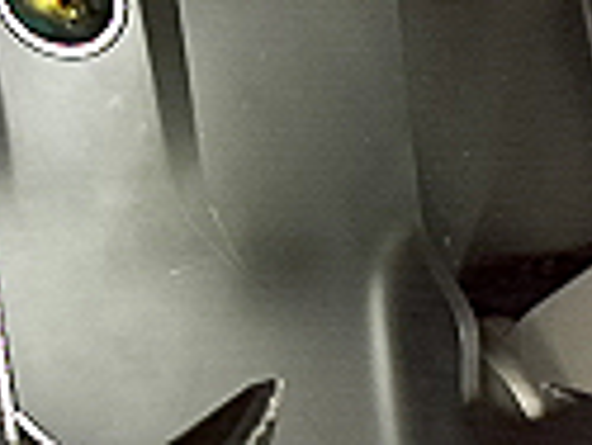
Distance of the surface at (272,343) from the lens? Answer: 9.3 in
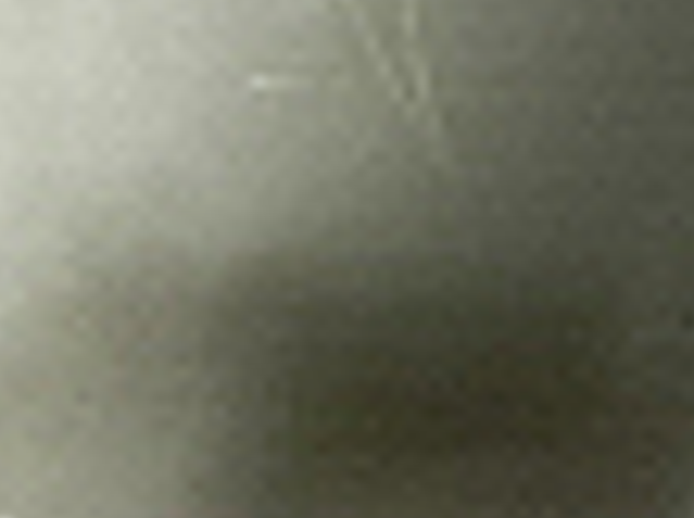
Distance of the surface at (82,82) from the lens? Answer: 8.4 in
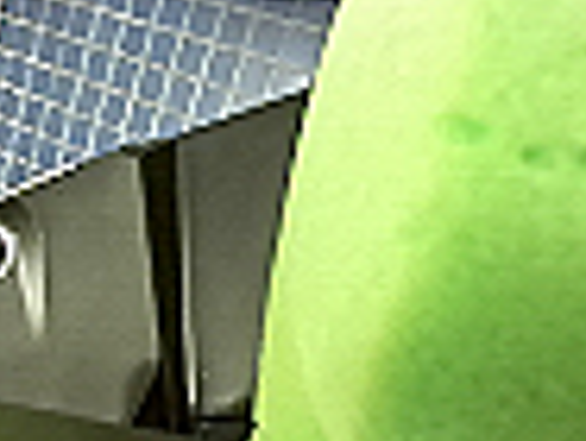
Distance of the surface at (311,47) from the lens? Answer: 27.5 in
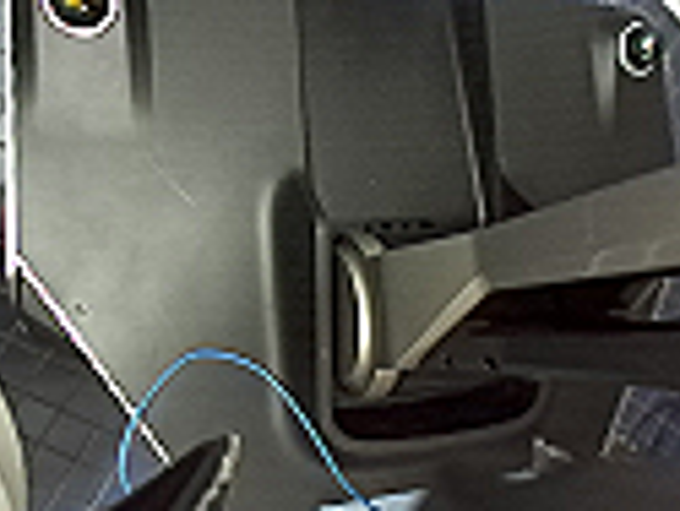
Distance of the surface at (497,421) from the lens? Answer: 17.1 in
